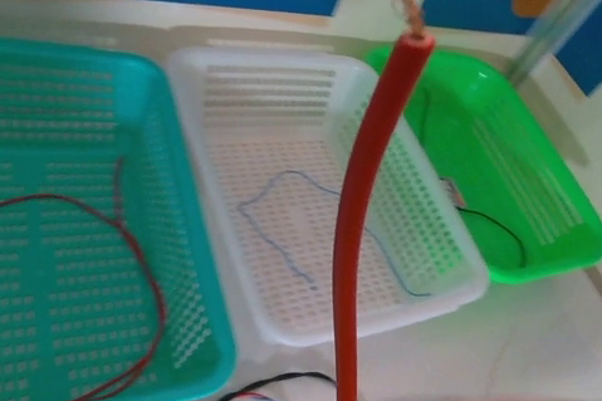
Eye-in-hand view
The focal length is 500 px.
1. I want the one farther from the camera, the green basket at (571,226) or the teal basket at (62,58). Use a full sentence.
Of the pair the green basket at (571,226) and the teal basket at (62,58), the one farther out is the green basket.
2. Does the green basket at (571,226) measure wider than 8 in across? Return a boolean.
False
3. What's the camera depth reading for the white basket at (263,58)? Use a full sentence.
The distance from the camera to the white basket at (263,58) is 22.0 in.
4. How much distance lies between the white basket at (263,58) and the teal basket at (62,58), point to point? Use a full sentence.
The white basket at (263,58) and the teal basket at (62,58) are 8.1 in apart.
